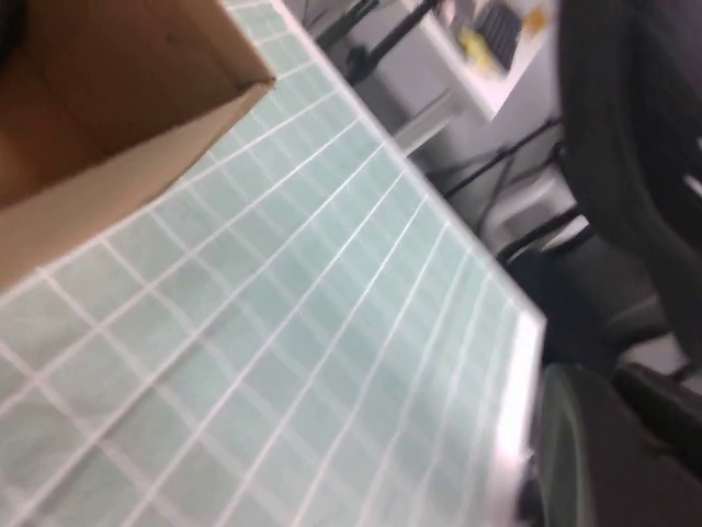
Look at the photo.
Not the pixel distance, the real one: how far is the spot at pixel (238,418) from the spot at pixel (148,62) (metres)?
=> I'd say 0.207 metres.
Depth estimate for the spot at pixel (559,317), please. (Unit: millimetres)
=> I'd estimate 1745 millimetres.
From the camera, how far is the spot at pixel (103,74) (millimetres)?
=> Roughly 380 millimetres from the viewpoint.
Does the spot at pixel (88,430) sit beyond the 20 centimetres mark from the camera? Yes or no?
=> yes
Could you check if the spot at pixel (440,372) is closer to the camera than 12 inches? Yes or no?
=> no
